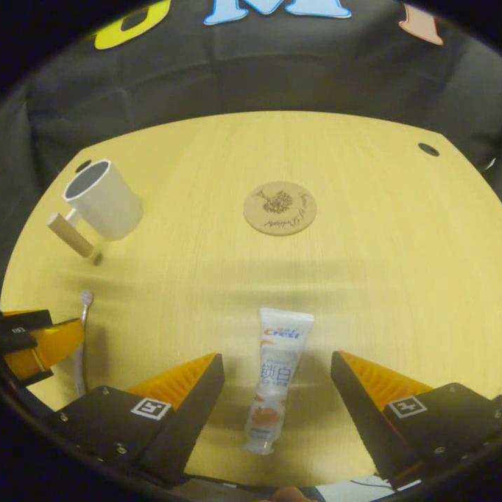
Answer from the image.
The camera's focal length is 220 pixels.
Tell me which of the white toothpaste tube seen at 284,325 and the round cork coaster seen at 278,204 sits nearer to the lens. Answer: The white toothpaste tube
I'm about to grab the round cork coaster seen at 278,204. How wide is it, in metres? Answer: 0.098 m
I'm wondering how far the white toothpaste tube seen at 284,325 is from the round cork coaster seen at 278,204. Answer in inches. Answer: 7.1 in
